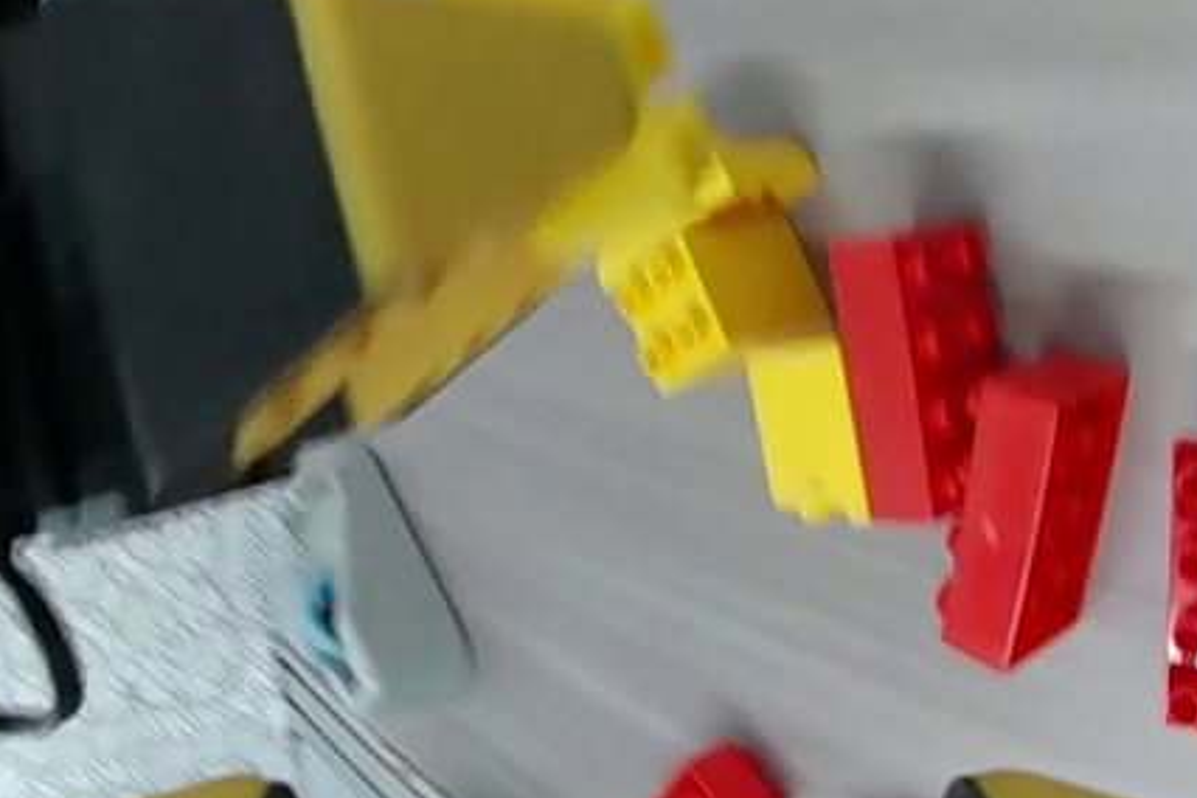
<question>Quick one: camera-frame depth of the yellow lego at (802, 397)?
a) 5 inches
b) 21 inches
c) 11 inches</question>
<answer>c</answer>
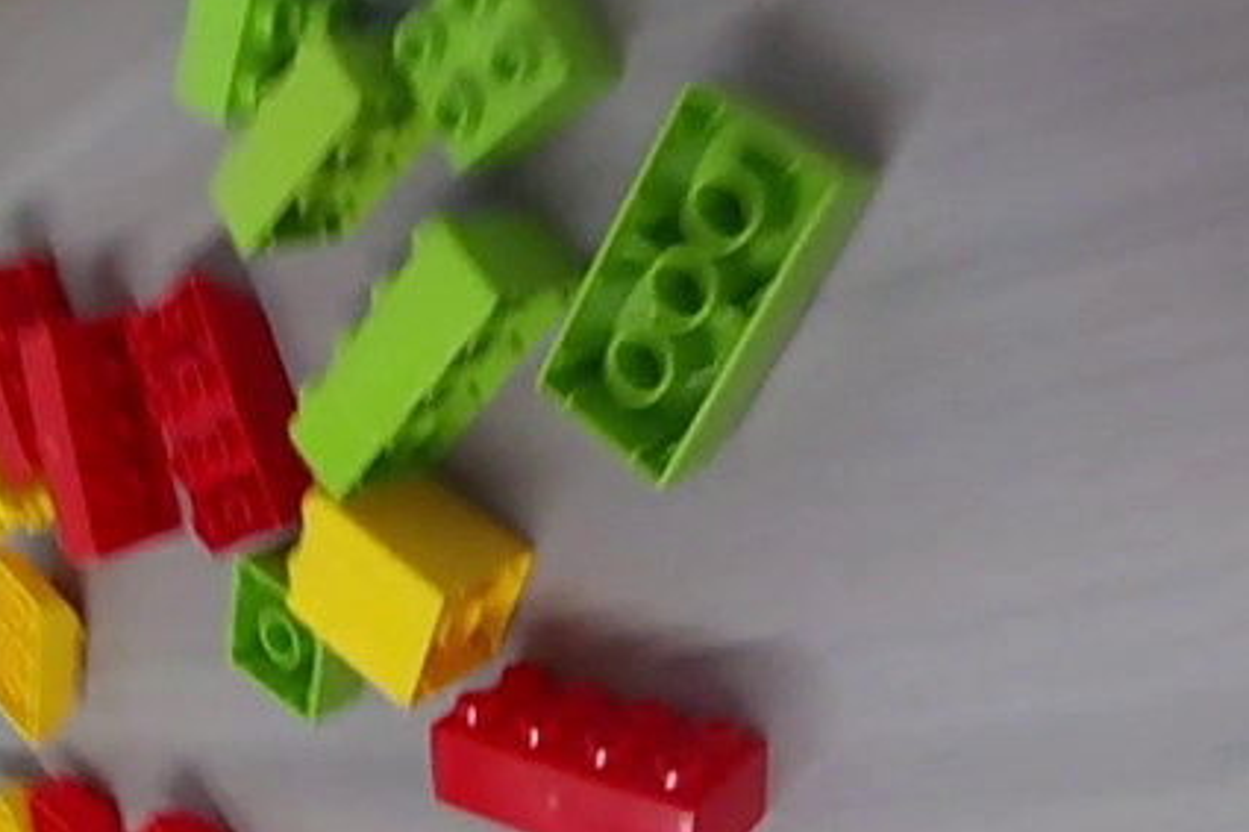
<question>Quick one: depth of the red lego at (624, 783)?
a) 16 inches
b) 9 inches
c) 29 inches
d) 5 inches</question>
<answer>b</answer>
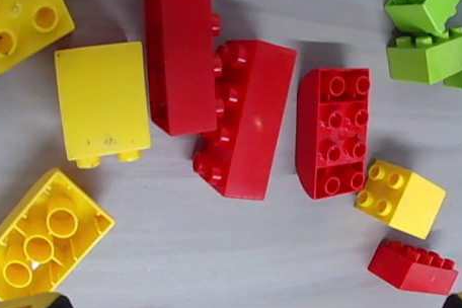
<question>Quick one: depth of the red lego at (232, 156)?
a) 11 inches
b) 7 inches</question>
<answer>b</answer>
